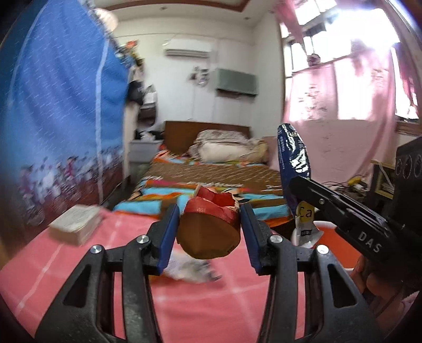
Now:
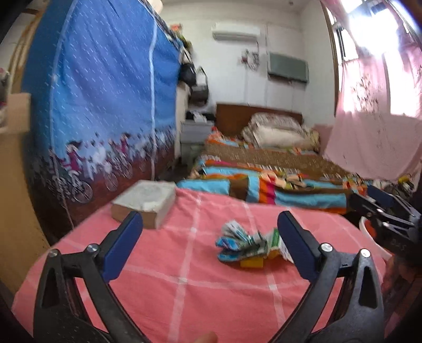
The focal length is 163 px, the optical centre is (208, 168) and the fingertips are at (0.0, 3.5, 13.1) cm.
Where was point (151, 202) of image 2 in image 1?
[77, 224]
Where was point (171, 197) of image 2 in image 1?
[95, 219]
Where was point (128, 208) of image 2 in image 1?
[58, 229]
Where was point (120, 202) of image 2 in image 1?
[54, 225]
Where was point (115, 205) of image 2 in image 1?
[50, 227]
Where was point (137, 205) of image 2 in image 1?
[66, 227]
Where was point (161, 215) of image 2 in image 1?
[82, 235]
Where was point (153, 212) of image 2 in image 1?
[73, 233]
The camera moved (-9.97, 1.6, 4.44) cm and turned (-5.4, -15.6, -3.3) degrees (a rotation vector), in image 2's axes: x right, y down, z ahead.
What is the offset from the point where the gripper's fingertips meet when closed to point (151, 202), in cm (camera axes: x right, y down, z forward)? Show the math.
Same point in image 1: (77, 224)
Lens distortion: too large to triangulate
Depth by eye ≈ 25.9 cm
Right of the camera ≈ -9.5 cm
Down from the camera ≈ 5.8 cm
From the fingertips = (right, down, depth) - fingertips = (-9.5, 5.8, 25.9) - (0.0, 3.5, 13.1) = (-9.5, 2.3, 12.8) cm
Between the fingers? no
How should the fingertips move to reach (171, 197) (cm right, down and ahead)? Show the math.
Same point in image 1: (95, 219)
Lens distortion: too large to triangulate
Depth by eye ≈ 31.3 cm
Right of the camera ≈ -7.2 cm
Down from the camera ≈ 5.8 cm
From the fingertips = (right, down, depth) - fingertips = (-7.2, 5.8, 31.3) - (0.0, 3.5, 13.1) = (-7.2, 2.3, 18.2) cm
Between the fingers? no
